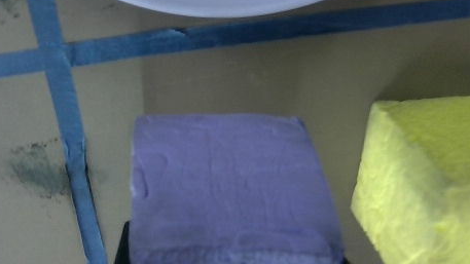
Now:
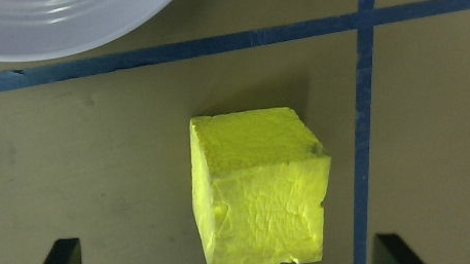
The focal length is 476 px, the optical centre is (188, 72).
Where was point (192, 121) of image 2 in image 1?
[378, 106]
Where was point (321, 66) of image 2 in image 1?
out of view
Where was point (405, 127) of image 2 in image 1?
out of view
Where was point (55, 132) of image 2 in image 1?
[210, 108]
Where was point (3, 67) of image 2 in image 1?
[163, 23]
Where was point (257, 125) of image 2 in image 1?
[467, 117]
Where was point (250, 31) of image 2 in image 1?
out of view
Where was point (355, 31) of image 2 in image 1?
out of view
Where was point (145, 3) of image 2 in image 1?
out of view
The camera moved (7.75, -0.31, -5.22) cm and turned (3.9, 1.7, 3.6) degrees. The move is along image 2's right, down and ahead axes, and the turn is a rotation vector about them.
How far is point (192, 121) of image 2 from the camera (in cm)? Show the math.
In image 1: (378, 106)
Lens distortion: small
Corrected for the turn = (378, 106) rotated by (-3.9, -1.7, -3.6) degrees = (366, 127)
Disparity in x = 366 - 192 = 174 px
Pixels from centre = 366 - 188 = 178 px
Depth = (focal length * move right - pixels from centre * move ahead) / disparity = (476 * 7.75 - 178 * (-5.22)) / 174 = (3689 - (-929.16)) / 174 = 4618.16 / 174 = 26.5 cm
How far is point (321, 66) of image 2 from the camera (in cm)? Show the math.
In image 1: out of view, so can't triangulate
Depth: about 27.1 cm
